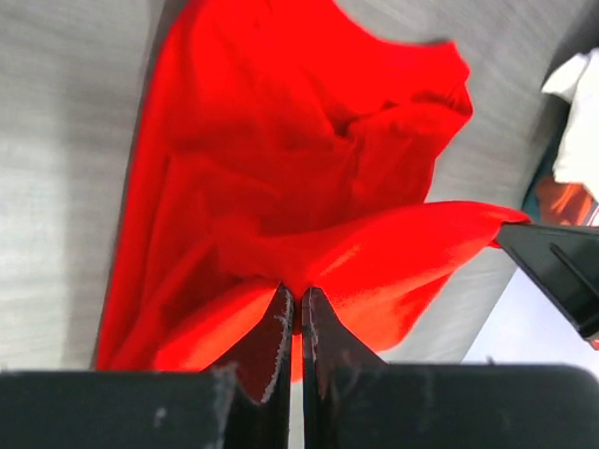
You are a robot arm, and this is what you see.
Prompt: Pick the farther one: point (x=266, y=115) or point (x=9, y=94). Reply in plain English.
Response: point (x=266, y=115)

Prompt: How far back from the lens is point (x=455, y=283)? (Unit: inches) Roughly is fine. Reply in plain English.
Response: Around 22 inches.

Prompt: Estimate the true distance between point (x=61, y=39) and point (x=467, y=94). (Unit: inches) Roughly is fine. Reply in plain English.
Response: About 11 inches apart.

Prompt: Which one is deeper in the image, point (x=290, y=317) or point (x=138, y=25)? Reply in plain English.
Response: Point (x=138, y=25) is further away.

